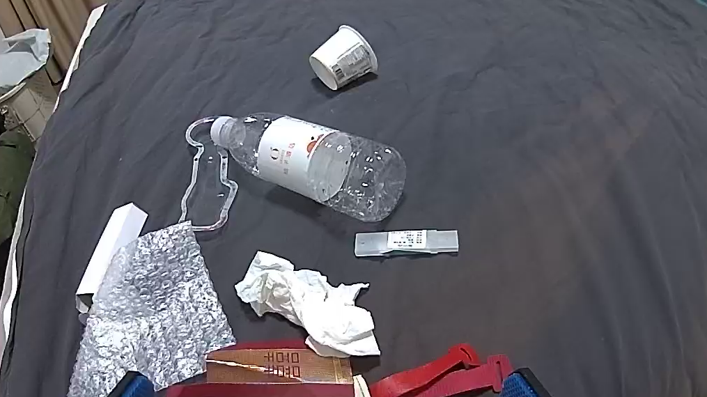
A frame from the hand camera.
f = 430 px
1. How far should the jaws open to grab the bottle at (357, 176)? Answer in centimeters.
5.8 cm
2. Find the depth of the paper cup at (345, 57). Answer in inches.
17.8 in
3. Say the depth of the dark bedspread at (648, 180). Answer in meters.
0.341 m
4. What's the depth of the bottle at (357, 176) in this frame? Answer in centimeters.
32.2 cm
